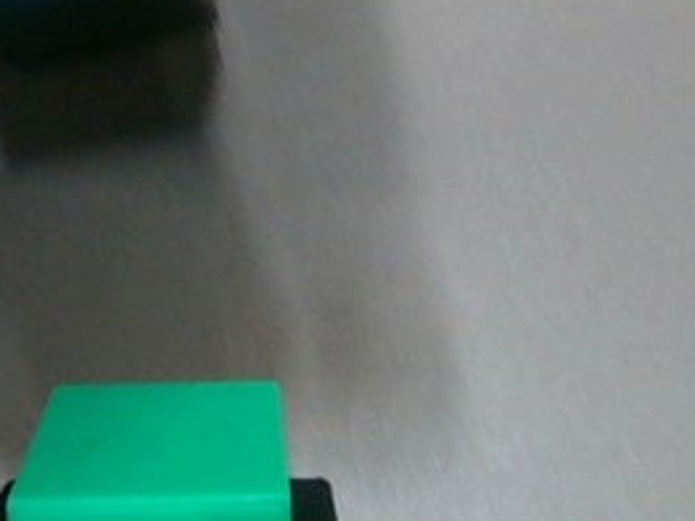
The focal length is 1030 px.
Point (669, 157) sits 18.5 cm from the camera.
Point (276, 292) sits 17.9 cm from the camera.
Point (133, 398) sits 14.8 cm from the camera.
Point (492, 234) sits 18.3 cm from the camera.
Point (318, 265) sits 18.0 cm from the camera.
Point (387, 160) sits 17.9 cm from the camera.
